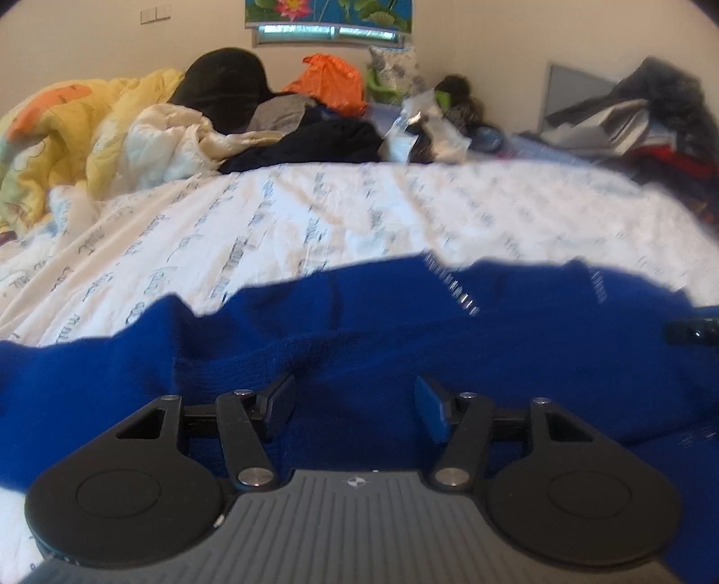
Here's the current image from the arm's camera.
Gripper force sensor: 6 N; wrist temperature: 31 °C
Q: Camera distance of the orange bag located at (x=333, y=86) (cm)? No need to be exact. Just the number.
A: 111
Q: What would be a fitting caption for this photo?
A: A robot gripper faces a garment spread on a bed, with piles of clothes and bedding behind it.
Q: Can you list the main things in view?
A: Gripper, blue garment, patterned sheet, yellow bedding, piled clothes, orange bag, floral picture
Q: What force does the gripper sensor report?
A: 6 N
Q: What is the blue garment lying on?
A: The blue garment is lying on a white sheet with a dark printed pattern.
